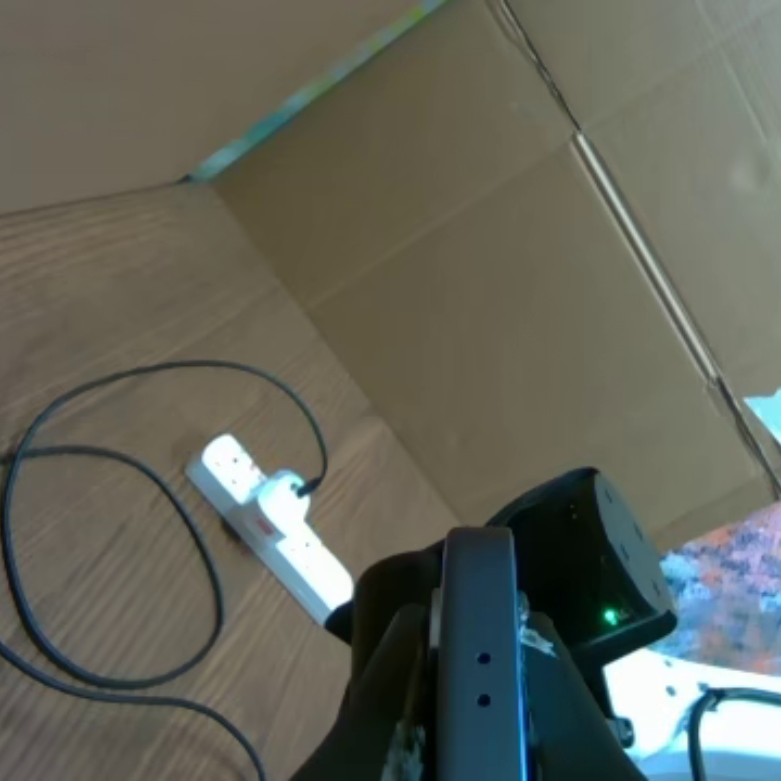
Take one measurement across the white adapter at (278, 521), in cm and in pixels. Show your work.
Physical size ≈ 6.9 cm
Edges: (249, 547), (306, 497)
Size in pixels = sqrt((306 - 249)^2 + (547 - 497)^2) = 76 px
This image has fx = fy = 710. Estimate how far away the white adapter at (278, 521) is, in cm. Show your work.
Depth = focal length * physical size / size in pixels = 710 * 6.9 / 76 = 64.5 cm
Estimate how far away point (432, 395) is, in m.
1.02
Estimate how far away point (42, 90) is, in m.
0.45
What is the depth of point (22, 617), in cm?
43.4
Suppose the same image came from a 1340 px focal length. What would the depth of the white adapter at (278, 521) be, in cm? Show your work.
Depth = focal length * physical size / size in pixels = 1340 * 6.9 / 76 = 121.7 cm
